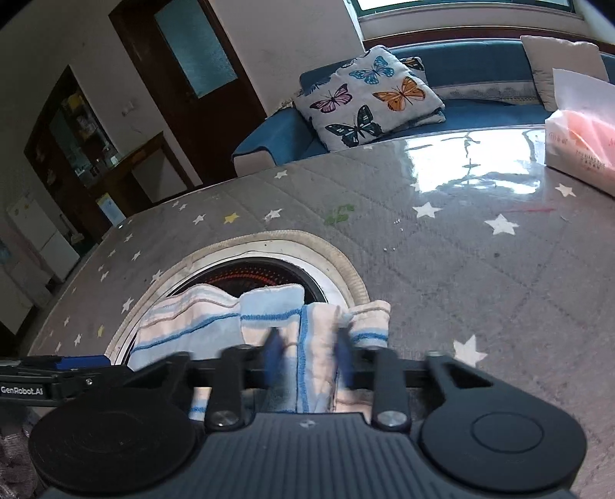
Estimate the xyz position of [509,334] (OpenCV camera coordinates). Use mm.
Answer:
(124, 42, 140)

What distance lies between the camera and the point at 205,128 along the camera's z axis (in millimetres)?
2164

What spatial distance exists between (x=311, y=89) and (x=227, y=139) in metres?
1.131

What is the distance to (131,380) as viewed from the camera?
0.068 metres

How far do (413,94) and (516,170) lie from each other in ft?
3.691

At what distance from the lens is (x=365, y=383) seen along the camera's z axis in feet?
0.279

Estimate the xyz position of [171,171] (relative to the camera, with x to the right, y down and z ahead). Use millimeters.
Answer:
(-1279, -893, 2369)

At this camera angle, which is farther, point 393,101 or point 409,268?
point 393,101

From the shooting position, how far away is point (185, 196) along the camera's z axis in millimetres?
553

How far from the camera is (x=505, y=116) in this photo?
1006 mm

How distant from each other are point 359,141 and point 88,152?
124.56 inches

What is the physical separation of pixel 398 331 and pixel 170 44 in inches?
108.24

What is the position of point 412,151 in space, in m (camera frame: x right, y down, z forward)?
(0.137, -0.150, 0.335)

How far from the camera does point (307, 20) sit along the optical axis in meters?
1.260

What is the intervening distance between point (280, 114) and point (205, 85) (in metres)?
1.213

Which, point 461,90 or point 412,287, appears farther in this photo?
point 461,90

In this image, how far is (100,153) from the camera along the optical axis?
8.301 feet

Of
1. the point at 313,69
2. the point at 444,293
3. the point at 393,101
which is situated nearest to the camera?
the point at 444,293

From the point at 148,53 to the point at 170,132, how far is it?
0.785 metres

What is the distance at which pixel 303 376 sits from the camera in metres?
0.130

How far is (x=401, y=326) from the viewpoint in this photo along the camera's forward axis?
0.177 meters

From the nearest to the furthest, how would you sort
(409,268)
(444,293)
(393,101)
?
(444,293)
(409,268)
(393,101)

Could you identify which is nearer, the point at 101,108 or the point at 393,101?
the point at 393,101
